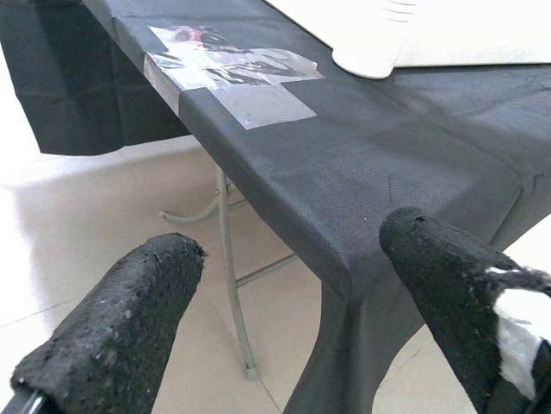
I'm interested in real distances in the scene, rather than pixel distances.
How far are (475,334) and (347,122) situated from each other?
223mm

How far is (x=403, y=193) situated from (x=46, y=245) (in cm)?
98.8

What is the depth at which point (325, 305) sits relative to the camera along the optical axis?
0.590 ft

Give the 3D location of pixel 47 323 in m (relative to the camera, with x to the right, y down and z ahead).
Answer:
(-0.513, 0.259, 0.785)

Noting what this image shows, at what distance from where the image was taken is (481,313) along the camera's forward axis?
63 mm

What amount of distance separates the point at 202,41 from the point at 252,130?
15.3cm

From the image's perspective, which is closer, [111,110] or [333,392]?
[333,392]

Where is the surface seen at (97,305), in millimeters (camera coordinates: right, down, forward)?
(-32, 17, 62)

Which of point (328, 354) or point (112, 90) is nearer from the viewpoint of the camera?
point (328, 354)

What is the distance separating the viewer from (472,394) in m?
0.068

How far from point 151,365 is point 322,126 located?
21.8 cm

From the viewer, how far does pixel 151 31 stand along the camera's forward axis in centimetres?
32.7

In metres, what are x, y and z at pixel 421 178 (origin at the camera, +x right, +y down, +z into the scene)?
(0.096, -0.019, 0.230)

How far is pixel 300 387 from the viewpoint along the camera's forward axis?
7.64 inches

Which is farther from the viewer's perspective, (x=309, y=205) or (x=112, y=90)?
(x=112, y=90)

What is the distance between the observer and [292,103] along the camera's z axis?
0.275 m

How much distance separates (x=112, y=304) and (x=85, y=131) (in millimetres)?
1002

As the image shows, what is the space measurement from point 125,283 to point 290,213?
13.3cm

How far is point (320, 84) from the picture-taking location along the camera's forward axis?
31.1cm

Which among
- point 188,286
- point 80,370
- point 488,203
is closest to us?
point 80,370

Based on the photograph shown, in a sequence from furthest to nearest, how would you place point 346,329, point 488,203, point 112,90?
point 112,90 → point 488,203 → point 346,329

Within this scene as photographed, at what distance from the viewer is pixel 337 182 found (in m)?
0.211

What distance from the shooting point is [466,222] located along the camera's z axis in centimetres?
21.5
